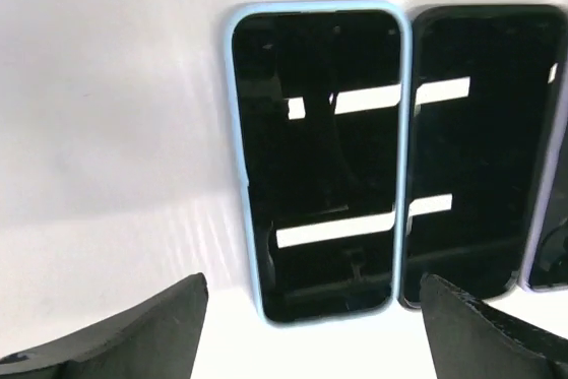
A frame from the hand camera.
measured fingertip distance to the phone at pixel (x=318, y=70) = 9.0 centimeters
